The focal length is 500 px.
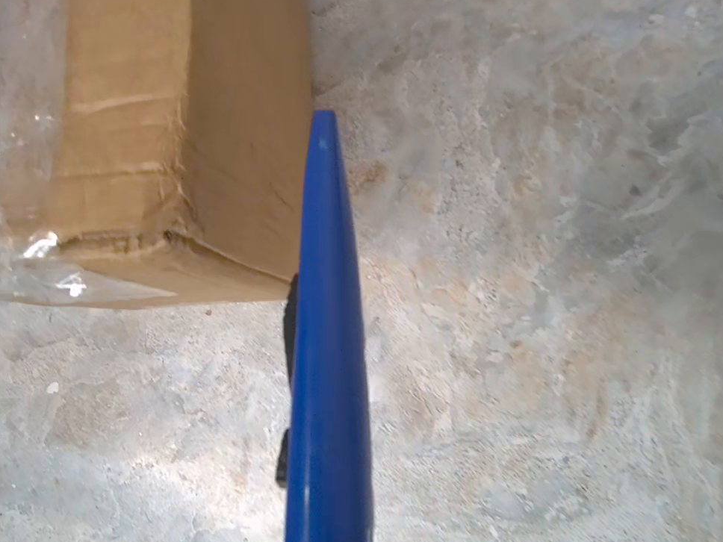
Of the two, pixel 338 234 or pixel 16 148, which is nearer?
pixel 338 234

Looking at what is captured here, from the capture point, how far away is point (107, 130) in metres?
0.14

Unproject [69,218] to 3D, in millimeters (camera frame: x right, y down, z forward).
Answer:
(-82, -13, 135)

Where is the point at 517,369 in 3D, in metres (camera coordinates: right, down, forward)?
(0.081, 0.050, 0.270)

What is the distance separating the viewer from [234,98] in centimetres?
16.9

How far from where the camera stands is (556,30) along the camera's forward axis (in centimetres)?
28.9

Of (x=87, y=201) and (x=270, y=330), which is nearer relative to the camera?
(x=87, y=201)

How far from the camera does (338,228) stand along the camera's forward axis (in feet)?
0.32

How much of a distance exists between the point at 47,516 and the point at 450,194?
0.31 m

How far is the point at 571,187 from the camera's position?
278mm

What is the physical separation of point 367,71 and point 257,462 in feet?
0.73

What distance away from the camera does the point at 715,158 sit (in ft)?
0.89

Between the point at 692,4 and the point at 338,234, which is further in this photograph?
the point at 692,4

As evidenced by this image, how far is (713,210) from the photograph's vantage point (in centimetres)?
26.8

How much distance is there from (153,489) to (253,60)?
23.8 cm

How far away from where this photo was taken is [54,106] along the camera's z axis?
142 mm

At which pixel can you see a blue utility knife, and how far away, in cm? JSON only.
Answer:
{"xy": [324, 328], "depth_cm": 8.8}

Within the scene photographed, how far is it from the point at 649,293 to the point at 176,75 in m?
0.24
